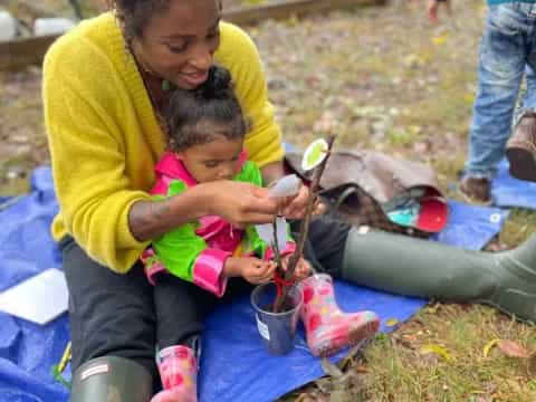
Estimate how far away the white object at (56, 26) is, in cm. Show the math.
Edge pixels: (33, 27), (75, 24)
True size ≈ 35.1 cm
Size in pixels = √((75 − 33)² + (27 − 24)²) = 42 px
Focal length ≈ 550 px
Distance from the camera = focal length × true size ÷ size in pixels = 550 × 35.1 ÷ 42 = 459.6 cm
